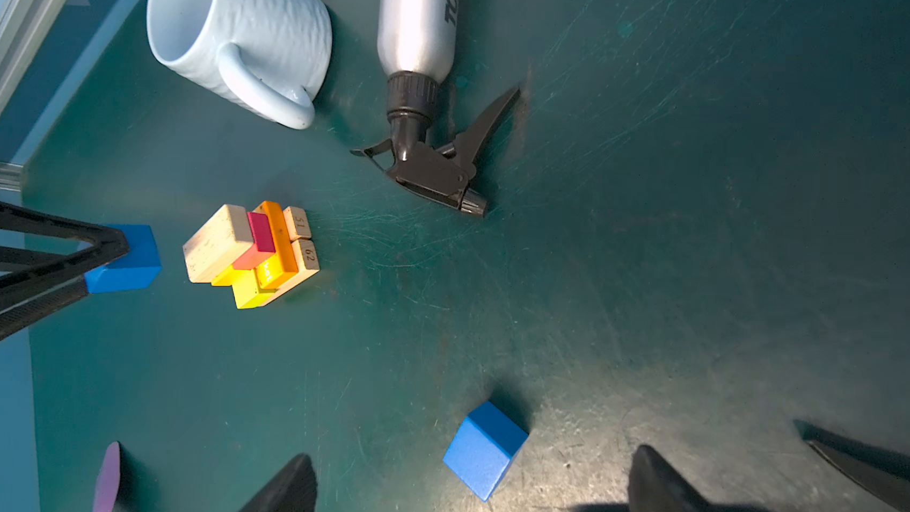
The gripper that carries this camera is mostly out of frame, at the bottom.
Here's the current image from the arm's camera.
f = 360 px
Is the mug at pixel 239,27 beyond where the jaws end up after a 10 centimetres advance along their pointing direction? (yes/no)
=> yes
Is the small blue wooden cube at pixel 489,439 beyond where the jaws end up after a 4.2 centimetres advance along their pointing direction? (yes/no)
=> yes
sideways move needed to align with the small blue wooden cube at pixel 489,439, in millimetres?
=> right: 16 millimetres
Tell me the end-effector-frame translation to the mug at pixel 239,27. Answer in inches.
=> left: 5.5 inches; up: 4.3 inches; forward: 8.2 inches
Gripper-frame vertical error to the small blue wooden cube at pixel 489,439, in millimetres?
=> down: 71 millimetres
